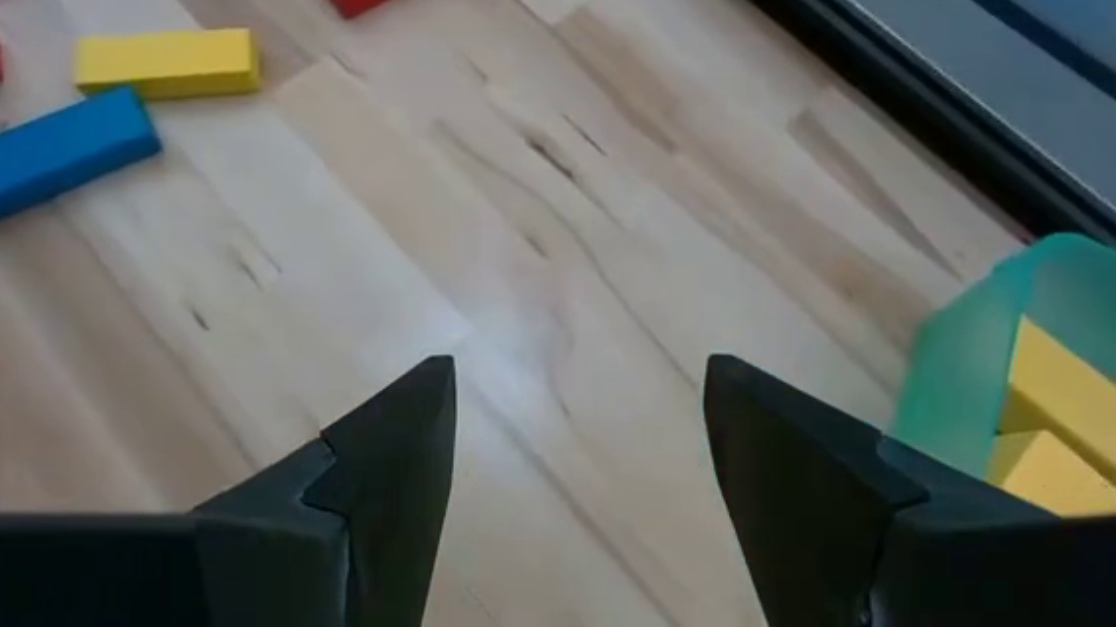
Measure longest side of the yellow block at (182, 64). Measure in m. 0.078 meters
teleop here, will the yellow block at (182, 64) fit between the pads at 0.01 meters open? no
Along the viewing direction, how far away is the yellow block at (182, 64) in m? 0.282 meters
